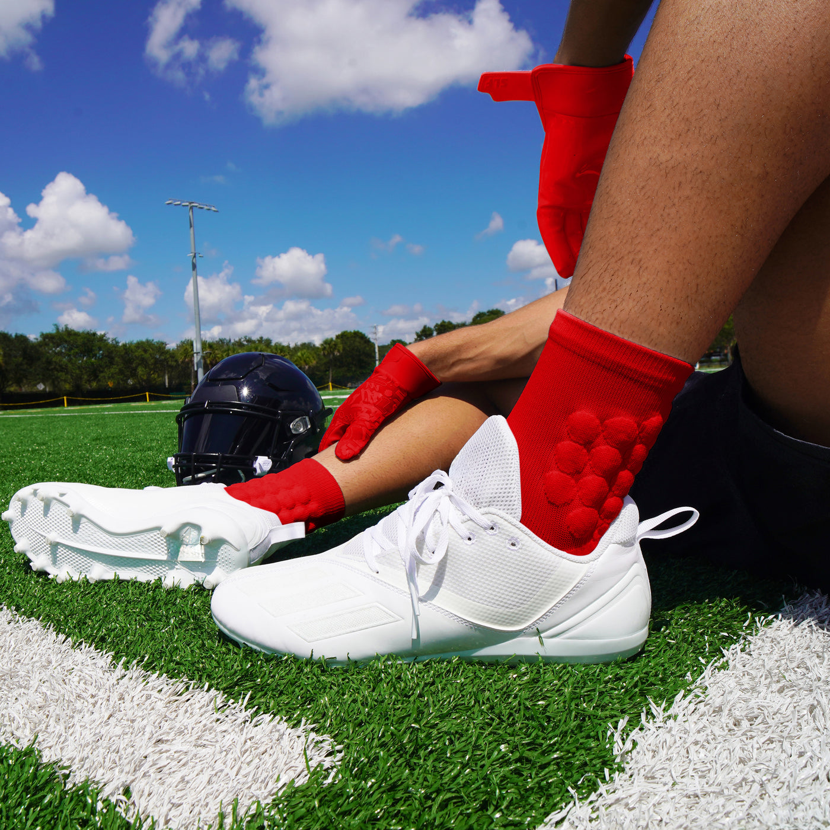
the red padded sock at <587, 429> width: 3.8 inches
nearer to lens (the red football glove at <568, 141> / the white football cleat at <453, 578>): The white football cleat
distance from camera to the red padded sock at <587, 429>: 19.5 inches
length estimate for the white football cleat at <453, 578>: 13.8 inches
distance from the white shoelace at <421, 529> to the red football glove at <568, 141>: 16.5 inches
